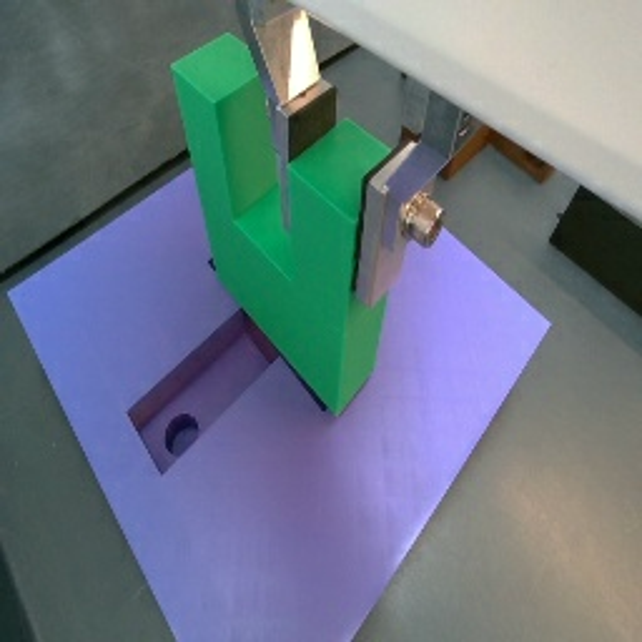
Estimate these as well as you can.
**The board at x=452, y=430 vs the spot at pixel x=502, y=284, which is nearer the lens?
a) the spot at pixel x=502, y=284
b) the board at x=452, y=430**
b

**Estimate the distance between the camera and the spot at pixel x=269, y=204.
a) 1.7 inches
b) 4.6 inches
c) 7.6 inches
d) 2.8 inches**
c

**Do you think the spot at pixel x=119, y=560 or the spot at pixel x=542, y=176 is closer to the camera?
a) the spot at pixel x=542, y=176
b) the spot at pixel x=119, y=560**
b

